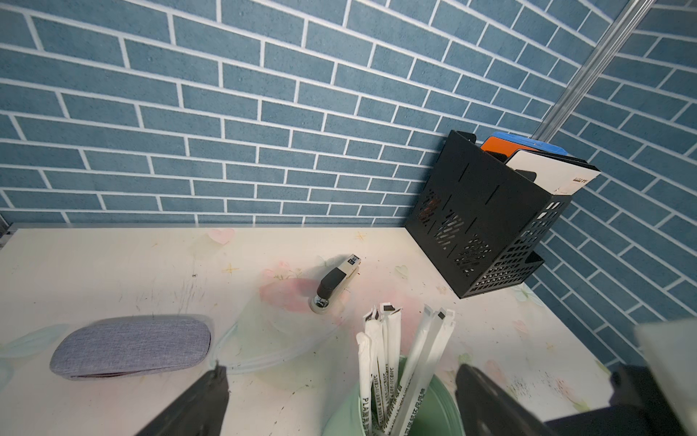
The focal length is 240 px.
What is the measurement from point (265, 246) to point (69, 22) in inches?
15.54

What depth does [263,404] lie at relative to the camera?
32.6 cm

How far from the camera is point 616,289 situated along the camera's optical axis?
0.561 m

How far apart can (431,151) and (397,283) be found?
32.0 centimetres

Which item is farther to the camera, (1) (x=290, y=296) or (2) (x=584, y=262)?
(2) (x=584, y=262)

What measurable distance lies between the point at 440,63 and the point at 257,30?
1.124 ft

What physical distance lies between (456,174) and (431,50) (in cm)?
23.7

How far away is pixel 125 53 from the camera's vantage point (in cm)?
34.1

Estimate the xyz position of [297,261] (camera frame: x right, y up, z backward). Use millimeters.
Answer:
(-92, -57, -520)

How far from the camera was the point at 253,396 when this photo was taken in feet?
1.081

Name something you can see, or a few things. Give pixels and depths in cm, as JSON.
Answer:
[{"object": "stapler", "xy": [338, 278], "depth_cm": 43.7}, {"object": "grey fabric case", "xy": [127, 347], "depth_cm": 30.4}, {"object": "cup", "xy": [434, 411], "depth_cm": 24.0}]

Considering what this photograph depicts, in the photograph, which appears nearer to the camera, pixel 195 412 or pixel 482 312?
pixel 195 412

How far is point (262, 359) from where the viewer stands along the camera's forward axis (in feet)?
1.202

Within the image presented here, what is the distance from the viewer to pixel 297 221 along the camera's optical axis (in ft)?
2.045

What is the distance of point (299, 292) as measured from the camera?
0.466m

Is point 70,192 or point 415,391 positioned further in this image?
point 70,192

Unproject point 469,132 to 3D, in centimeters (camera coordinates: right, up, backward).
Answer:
(30.3, 22.2, -57.3)

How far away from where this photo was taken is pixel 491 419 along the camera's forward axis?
0.071 m
